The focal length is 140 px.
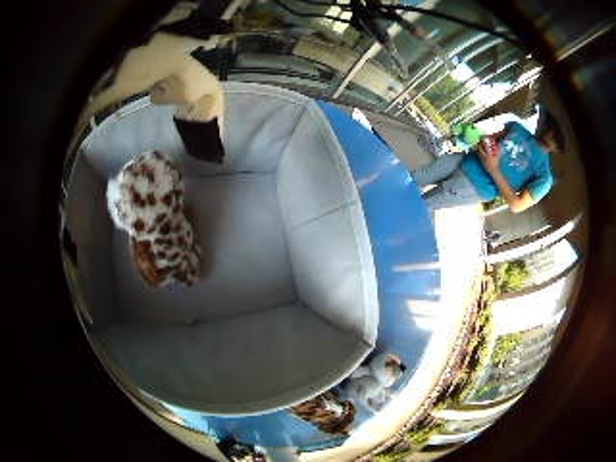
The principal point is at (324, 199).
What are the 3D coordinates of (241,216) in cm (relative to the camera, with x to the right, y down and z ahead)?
(-11.6, 0.3, 19.6)

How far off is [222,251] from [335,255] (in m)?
0.155

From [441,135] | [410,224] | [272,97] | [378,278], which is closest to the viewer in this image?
[272,97]

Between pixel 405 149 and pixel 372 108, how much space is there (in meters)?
1.006

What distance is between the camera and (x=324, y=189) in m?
0.129

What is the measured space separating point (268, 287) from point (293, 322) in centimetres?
6.6

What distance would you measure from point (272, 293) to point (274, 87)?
24.0 centimetres

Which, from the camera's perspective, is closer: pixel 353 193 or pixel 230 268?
pixel 353 193

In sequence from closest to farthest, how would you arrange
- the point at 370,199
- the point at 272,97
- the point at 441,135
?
the point at 272,97
the point at 370,199
the point at 441,135

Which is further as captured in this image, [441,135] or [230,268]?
[441,135]

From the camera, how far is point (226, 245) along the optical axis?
0.574 ft

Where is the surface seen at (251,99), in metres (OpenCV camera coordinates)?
(-0.063, -0.103, 0.099)

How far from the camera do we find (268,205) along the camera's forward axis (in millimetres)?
220

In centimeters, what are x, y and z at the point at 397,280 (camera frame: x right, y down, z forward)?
(19.4, 16.6, 32.6)

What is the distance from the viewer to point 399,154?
208.7 centimetres

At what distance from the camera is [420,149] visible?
2942mm

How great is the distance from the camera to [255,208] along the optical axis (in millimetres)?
209

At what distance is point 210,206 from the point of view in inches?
7.03

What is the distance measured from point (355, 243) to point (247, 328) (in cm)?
15.6

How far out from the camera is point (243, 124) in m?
0.124

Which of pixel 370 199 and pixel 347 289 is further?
pixel 370 199

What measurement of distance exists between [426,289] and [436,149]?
4.517m

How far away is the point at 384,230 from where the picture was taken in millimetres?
345
